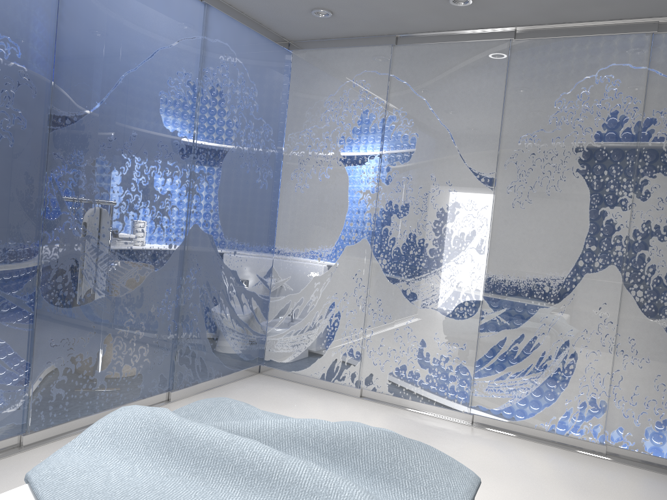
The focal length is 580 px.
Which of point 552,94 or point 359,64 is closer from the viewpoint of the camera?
point 552,94

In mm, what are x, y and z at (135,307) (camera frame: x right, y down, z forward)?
(-1226, 356, 3570)

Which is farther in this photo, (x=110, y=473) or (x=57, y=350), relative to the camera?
(x=57, y=350)

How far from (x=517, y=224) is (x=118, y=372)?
275 centimetres

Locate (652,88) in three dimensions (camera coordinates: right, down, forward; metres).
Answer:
(1.98, -1.00, 3.58)

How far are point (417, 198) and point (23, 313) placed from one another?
2.64 metres

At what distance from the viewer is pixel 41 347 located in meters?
3.02

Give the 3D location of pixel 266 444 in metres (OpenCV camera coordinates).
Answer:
(-0.24, 0.70, 2.08)

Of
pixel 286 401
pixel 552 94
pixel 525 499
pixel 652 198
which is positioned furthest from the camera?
pixel 286 401

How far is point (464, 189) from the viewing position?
4075 millimetres

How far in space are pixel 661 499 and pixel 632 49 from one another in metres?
2.65

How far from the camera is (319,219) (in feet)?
15.0

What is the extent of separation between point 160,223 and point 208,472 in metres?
2.16

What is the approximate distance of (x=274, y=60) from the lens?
4.56m

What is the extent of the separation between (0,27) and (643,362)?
13.1 ft

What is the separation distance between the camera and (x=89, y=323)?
328 cm

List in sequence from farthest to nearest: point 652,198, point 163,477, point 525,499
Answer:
point 652,198
point 525,499
point 163,477

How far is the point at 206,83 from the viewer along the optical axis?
389 cm

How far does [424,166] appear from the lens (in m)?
4.21

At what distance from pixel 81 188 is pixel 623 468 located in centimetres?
357

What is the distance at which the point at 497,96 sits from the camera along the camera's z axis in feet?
13.0

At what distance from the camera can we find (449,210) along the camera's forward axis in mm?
4123

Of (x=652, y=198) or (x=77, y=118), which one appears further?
(x=652, y=198)
